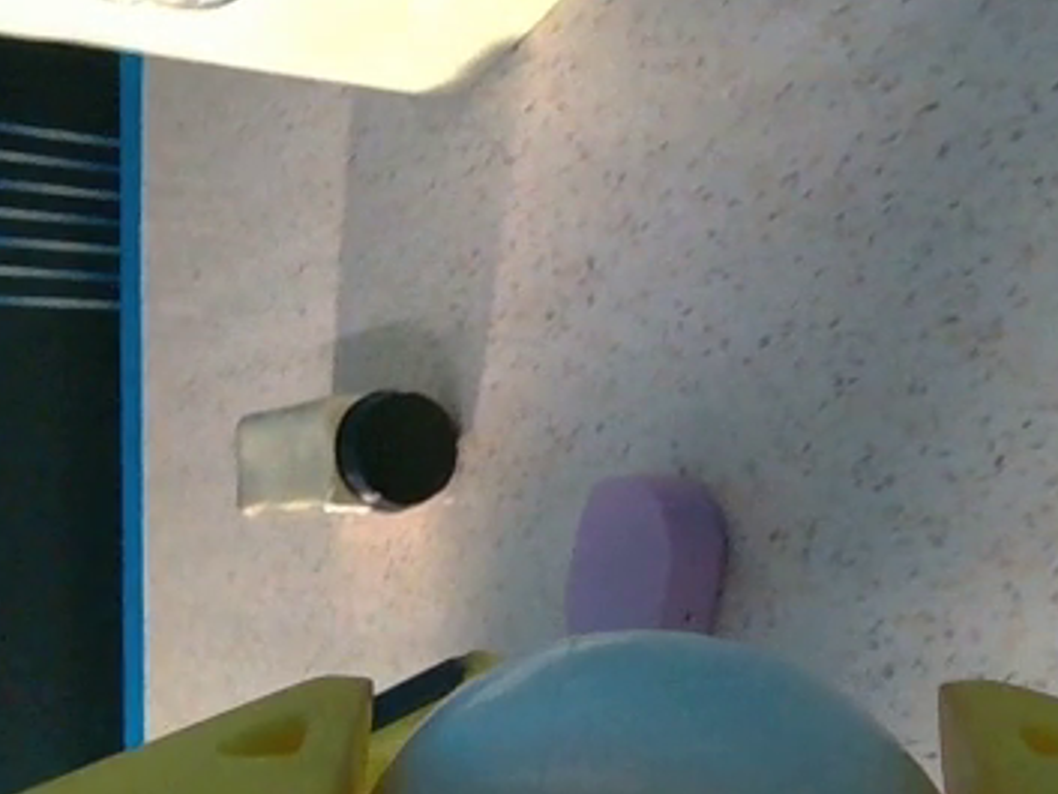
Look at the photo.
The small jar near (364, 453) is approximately 4.1 cm in width.
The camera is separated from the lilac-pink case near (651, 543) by 31.0 cm.
